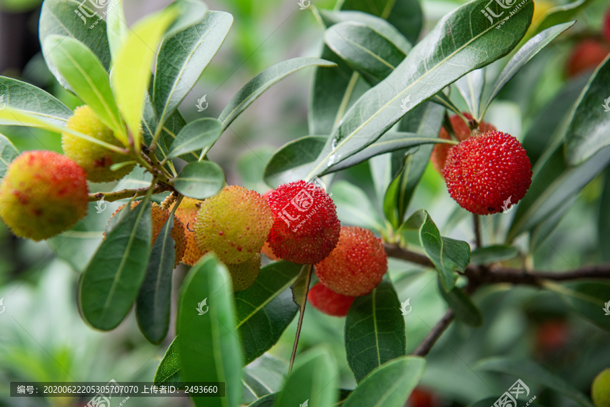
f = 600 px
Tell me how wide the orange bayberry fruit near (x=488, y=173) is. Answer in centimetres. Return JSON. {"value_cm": 2.4}
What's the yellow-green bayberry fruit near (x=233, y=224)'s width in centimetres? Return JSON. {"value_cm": 2.1}
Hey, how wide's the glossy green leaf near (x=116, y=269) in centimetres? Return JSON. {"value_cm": 1.5}
